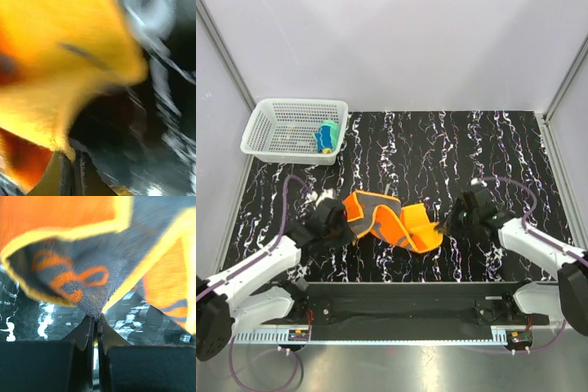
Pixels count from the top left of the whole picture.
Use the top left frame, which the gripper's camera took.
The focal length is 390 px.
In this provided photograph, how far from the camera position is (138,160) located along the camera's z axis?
0.216m

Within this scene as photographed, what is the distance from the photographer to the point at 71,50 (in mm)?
203

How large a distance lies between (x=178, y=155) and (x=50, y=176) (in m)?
0.102

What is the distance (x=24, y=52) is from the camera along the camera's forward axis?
219 mm

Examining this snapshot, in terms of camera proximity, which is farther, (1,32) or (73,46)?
(1,32)

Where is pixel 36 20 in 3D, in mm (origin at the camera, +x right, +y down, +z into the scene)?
(-33, -41, 207)

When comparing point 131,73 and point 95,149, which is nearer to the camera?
point 131,73

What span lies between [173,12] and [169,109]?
0.157 feet

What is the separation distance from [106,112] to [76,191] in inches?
4.45

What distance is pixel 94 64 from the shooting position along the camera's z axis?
19.8 centimetres

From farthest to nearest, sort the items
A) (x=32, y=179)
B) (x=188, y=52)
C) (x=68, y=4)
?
(x=32, y=179) → (x=68, y=4) → (x=188, y=52)

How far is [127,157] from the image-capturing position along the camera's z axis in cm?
22.0

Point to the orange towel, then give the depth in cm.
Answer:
(29, 15), 20.7 cm

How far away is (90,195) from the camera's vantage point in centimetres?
9.7

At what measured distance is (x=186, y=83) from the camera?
177 millimetres

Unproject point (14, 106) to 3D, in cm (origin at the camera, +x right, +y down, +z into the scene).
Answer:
(-4.4, 0.5, 20.1)

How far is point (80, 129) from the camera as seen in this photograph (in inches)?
9.20
